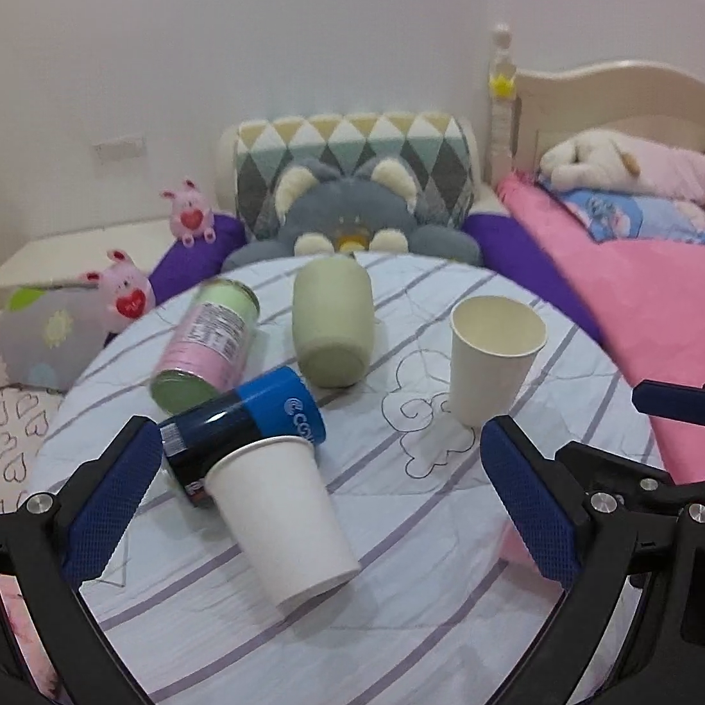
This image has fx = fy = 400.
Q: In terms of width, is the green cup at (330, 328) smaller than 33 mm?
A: Nope
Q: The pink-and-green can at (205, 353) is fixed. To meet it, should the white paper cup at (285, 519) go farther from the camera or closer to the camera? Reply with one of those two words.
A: farther
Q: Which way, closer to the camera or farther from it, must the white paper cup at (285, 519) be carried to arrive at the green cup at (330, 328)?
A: farther
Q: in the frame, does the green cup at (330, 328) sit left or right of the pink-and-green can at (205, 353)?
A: right
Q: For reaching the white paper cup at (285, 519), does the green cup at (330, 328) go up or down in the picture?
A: down
